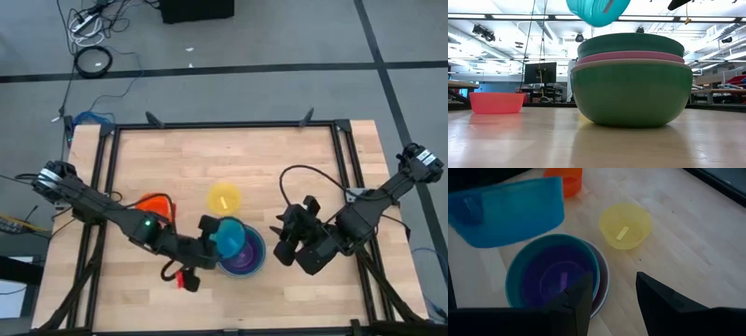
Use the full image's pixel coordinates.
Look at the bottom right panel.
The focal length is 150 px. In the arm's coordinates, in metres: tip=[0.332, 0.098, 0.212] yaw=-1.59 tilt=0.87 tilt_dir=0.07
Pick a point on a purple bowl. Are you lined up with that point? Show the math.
Purple bowl: pixel (554, 277)
Where the gripper would land, going straight down: (614, 315)
Gap right in the picture ≈ -0.113 m
Gap up in the picture ≈ 0.063 m
Picture right, in the arm's axes = (cos(yaw), sin(yaw)) = (cos(-1.59), sin(-1.59)) = (-0.019, -1.000)
Picture up, in the arm's axes = (-sin(yaw), cos(yaw)) = (1.000, -0.019)
Move = gap right × picture right + gap up × picture up = -0.113 × (-0.019, -1.000) + 0.063 × (1.000, -0.019) = (0.065, 0.112) m
Target = tip + move = (0.332, 0.098) + (0.065, 0.112) = (0.397, 0.210) m
Length of the move = √(0.065² + 0.112²) = 0.129 m
Lined up (within 0.02 m)? 0.129 ≥ 0.02, so no
